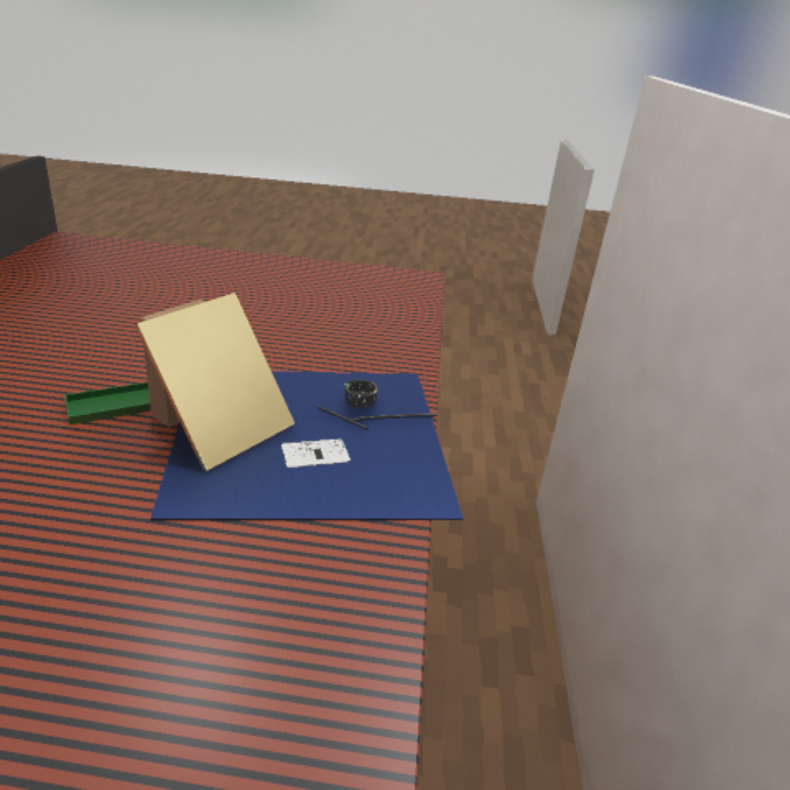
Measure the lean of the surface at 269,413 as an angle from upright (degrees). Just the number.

37

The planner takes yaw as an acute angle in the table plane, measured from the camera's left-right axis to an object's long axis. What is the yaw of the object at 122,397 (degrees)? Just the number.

28

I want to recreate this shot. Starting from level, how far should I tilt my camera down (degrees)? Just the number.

30

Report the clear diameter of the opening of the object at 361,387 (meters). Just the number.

0.044

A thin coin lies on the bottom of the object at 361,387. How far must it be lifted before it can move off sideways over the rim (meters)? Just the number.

0.018

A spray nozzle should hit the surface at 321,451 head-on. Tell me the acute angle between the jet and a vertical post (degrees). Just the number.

0

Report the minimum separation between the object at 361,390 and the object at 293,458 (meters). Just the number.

0.090

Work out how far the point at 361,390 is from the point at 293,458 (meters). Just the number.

0.205

